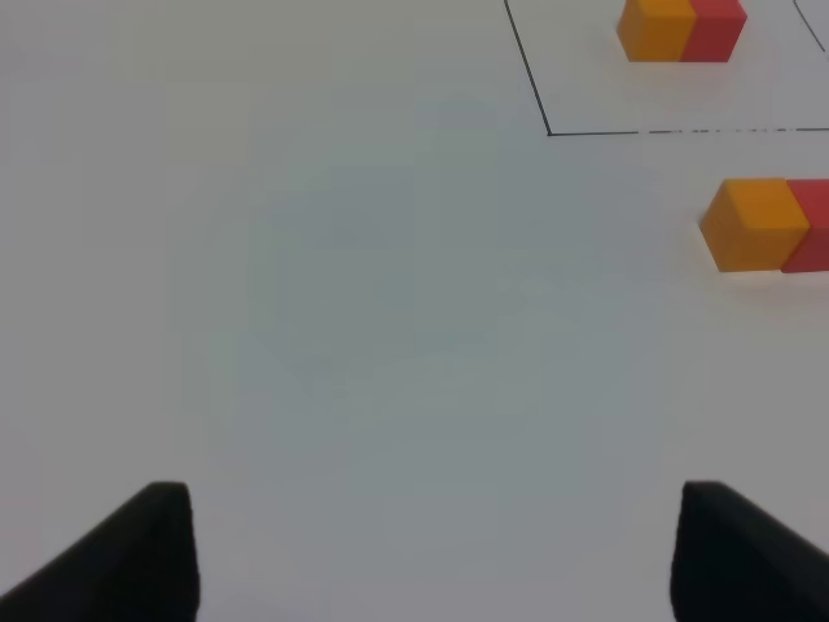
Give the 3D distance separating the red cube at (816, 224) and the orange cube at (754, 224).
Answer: Roughly 28 millimetres.
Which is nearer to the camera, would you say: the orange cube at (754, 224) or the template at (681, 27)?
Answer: The orange cube.
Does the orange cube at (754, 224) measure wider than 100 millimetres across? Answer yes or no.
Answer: No.
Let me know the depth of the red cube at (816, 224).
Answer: Roughly 368 millimetres.
